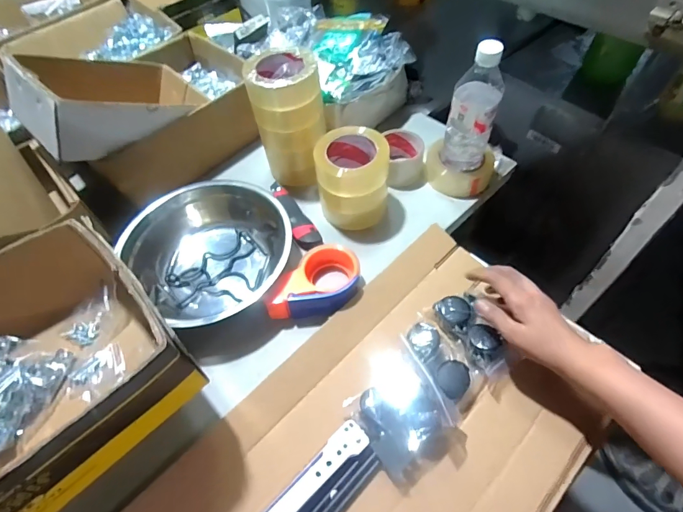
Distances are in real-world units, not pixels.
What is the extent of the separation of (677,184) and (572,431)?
354 millimetres

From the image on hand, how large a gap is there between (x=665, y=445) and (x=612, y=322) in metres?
1.083

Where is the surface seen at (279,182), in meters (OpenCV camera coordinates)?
(-0.112, -0.134, 0.723)

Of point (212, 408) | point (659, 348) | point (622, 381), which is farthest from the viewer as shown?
point (659, 348)

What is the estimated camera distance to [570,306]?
0.797 meters

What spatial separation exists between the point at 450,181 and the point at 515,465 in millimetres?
436

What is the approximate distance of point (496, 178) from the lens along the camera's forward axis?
708 millimetres

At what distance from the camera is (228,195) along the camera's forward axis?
1.899 ft

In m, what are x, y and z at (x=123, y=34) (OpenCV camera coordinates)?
(-0.470, -0.477, 0.857)

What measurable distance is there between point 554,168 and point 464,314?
1.447 ft

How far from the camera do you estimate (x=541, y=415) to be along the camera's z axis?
0.484 m

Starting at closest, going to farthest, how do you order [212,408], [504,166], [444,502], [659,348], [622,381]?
[622,381]
[444,502]
[212,408]
[504,166]
[659,348]

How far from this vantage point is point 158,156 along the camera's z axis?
2.219ft

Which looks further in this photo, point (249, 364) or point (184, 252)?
point (184, 252)

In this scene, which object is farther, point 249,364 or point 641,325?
point 641,325

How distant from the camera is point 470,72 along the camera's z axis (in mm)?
572

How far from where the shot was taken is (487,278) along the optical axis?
507 millimetres

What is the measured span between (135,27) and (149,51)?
13.2 cm

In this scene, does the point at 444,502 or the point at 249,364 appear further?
the point at 249,364

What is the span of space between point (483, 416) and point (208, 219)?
0.455 m

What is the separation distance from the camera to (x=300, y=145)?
0.654 meters

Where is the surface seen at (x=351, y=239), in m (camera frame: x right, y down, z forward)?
(0.017, -0.027, 0.660)

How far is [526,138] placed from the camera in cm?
81.2
